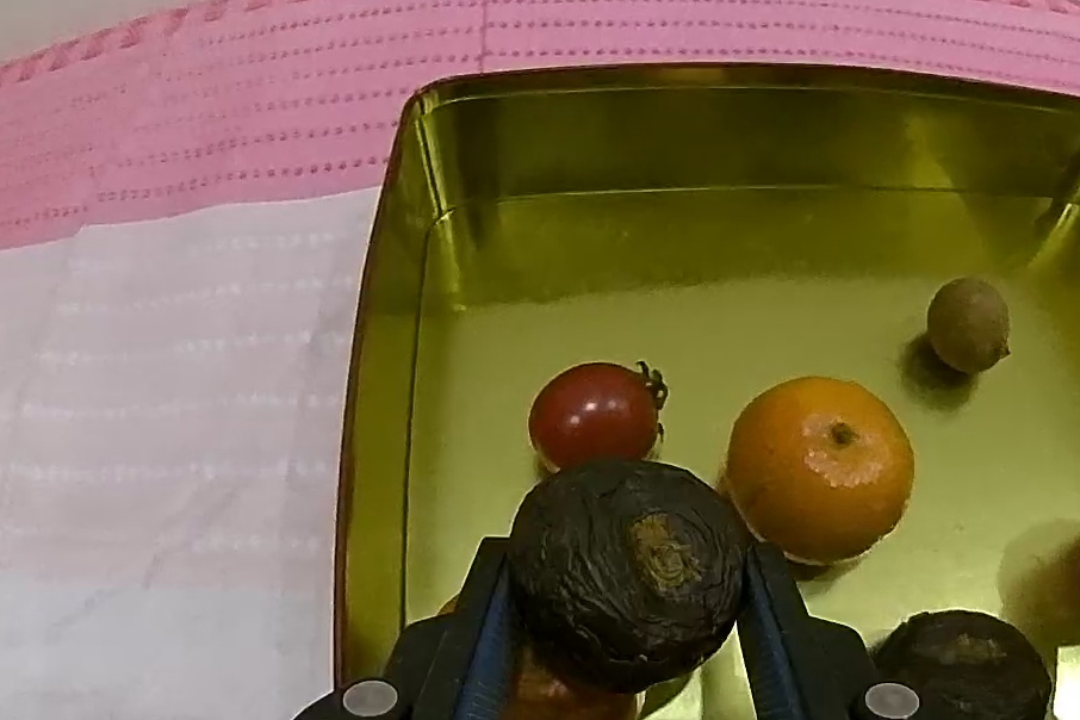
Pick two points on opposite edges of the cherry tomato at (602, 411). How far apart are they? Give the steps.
Actual size ≈ 3.1 cm
Edge pixels: (527, 424), (664, 402)
Size in the image = √((664 - 527)² + (424 - 402)²) = 139 px
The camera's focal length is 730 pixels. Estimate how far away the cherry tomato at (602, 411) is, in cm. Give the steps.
Depth = focal length · actual size / size in the image = 730 · 3.1 / 139 = 16.3 cm
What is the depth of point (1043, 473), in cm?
17.7
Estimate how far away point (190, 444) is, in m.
0.174
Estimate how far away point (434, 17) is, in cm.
28.0
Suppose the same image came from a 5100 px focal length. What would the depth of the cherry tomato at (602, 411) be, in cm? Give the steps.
Depth = focal length · actual size / size in the image = 5100 · 3.1 / 139 = 113.7 cm
